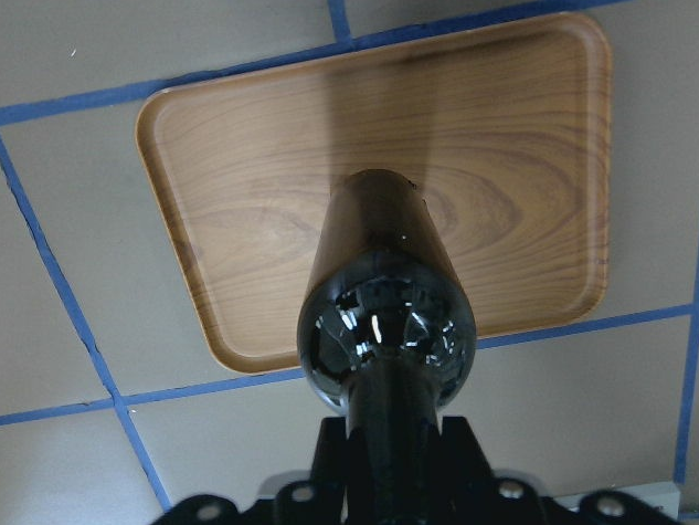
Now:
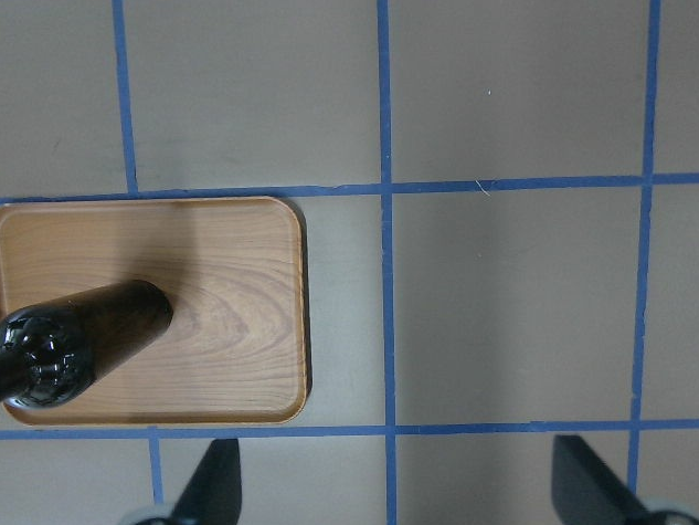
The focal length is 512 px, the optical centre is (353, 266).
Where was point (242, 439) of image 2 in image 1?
[512, 346]
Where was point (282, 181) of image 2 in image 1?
out of view
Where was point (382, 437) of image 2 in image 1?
[687, 317]
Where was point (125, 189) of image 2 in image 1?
[331, 38]
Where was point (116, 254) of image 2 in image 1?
[331, 140]
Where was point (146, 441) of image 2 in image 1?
hidden
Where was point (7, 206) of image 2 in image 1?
[164, 92]
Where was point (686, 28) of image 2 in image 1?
out of view
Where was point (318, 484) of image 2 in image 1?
[604, 380]
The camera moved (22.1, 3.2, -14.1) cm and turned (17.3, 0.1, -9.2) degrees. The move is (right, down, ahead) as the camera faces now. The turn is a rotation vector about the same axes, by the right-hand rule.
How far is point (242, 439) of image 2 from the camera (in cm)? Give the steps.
Match in image 1: (512, 346)
Lens distortion: small
Corrected for the turn = (512, 346) rotated by (-17.3, -0.1, 9.2) degrees = (499, 545)
Parallax in x = 499 - 242 = 257 px
Pixels from centre = 499 - 353 = 146 px
Depth = (focal length × move right - pixels from centre × move ahead) / parallax = (512 × 22.1 - 146 × (-14.1)) / 257 = (11315.2 - (-2058.6)) / 257 = 13373.8 / 257 = 52.0 cm
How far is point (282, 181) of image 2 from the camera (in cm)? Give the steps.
Match in image 1: out of view, so can't triangulate
Depth ≈ 48.7 cm
